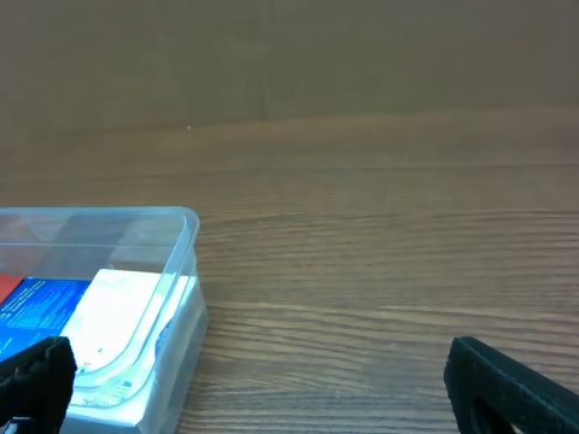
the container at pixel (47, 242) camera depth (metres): 0.311
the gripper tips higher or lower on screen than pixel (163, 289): lower
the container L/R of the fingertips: left
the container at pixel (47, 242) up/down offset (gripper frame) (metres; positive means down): 0.078
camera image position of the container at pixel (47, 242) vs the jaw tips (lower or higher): higher
